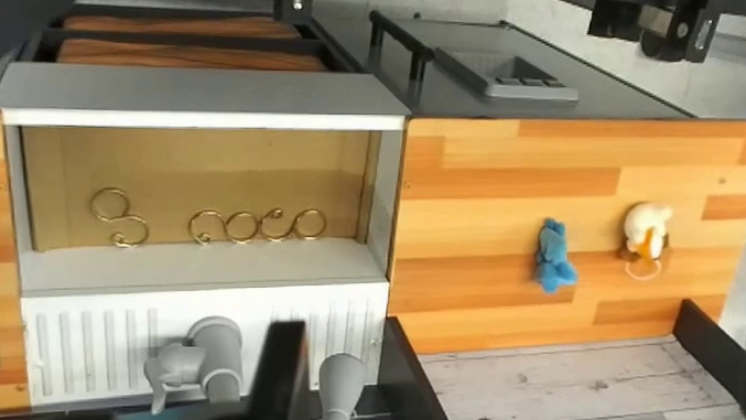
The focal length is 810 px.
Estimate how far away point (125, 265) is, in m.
0.74
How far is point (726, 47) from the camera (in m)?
1.45
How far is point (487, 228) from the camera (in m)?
0.77
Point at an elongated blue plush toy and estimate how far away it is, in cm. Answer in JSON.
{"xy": [558, 275], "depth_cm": 80.6}
